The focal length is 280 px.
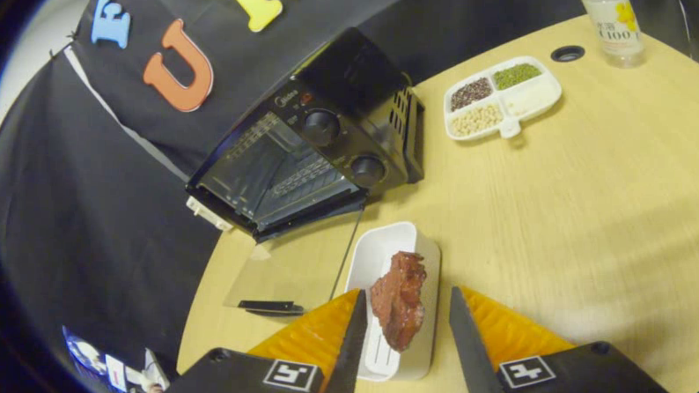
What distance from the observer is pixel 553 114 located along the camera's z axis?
0.774ft

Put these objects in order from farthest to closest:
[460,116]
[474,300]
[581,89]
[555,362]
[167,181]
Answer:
[167,181] → [460,116] → [581,89] → [474,300] → [555,362]

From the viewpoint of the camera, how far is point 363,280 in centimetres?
24.2

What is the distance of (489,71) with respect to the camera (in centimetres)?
35.1

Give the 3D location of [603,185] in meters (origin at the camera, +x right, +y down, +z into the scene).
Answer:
(0.197, -0.006, 0.156)

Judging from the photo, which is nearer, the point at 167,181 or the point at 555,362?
the point at 555,362

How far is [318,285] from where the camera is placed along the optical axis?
34.6 cm

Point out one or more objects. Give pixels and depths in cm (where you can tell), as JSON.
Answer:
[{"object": "light wooden table", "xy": [629, 211], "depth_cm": 12.8}, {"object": "clear bottle", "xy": [612, 17]}, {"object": "white oblong tray", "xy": [387, 239], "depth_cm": 26.3}, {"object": "black toaster oven", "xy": [317, 140], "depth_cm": 27.4}]

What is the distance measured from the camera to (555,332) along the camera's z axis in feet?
0.407

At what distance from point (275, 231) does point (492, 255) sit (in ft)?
1.169

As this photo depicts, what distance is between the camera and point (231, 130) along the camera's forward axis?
0.315 metres

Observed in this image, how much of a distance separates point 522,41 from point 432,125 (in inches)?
10.78

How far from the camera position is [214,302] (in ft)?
1.814

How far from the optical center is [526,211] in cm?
20.3

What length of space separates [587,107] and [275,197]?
1.645 feet

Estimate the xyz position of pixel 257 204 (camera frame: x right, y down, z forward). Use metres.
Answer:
(-0.171, 0.019, 0.504)

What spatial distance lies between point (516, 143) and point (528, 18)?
0.447 meters

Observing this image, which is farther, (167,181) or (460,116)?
(167,181)
